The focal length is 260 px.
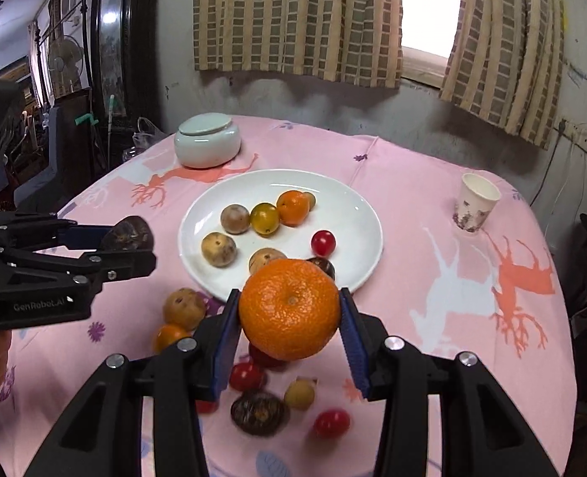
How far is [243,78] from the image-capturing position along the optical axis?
101.4 centimetres

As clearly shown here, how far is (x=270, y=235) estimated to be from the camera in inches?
13.35

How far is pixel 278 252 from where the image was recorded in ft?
0.897

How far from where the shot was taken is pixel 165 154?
506 mm

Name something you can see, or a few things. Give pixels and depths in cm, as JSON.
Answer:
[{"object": "bright orange mandarin", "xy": [289, 309], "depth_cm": 10.4}]

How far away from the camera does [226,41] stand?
803 millimetres

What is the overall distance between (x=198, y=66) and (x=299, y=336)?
50.87 inches

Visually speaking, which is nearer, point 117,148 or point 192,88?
point 192,88

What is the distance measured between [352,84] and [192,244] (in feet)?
2.819

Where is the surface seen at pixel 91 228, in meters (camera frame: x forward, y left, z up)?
(0.146, 0.149, 0.006)

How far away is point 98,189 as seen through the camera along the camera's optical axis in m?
0.399

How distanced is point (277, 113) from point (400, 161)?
0.772 metres

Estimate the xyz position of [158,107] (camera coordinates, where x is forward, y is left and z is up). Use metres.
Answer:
(1.269, 0.831, 0.801)

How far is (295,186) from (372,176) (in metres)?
0.149

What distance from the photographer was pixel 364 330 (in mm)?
86

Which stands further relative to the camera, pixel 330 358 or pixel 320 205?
pixel 320 205

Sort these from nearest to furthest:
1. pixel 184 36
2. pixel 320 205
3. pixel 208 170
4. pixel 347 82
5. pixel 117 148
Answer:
pixel 320 205, pixel 208 170, pixel 347 82, pixel 184 36, pixel 117 148

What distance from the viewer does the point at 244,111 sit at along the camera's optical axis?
1.122m
